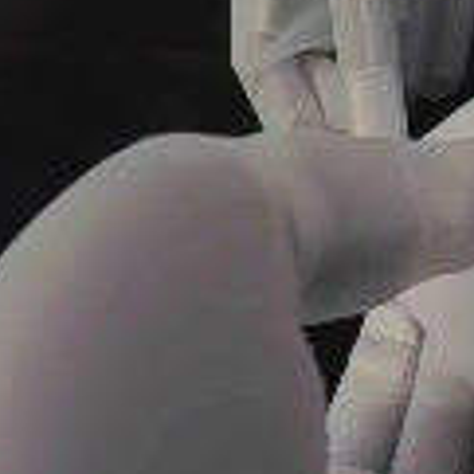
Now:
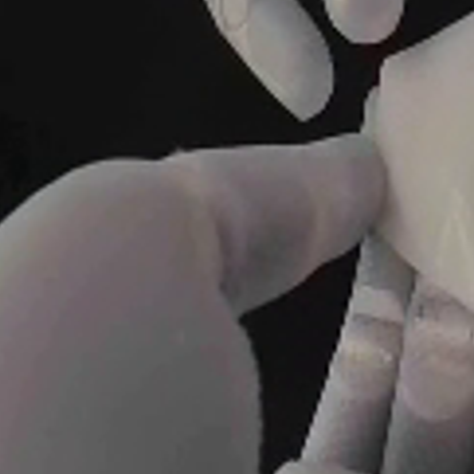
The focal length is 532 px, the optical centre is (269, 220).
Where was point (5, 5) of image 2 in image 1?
[5, 192]
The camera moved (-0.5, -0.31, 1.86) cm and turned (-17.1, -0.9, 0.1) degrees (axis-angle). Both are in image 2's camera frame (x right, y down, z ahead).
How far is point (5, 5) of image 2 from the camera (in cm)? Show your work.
In image 1: (5, 192)
Lens distortion: too large to triangulate
Depth by eye ≈ 77.8 cm
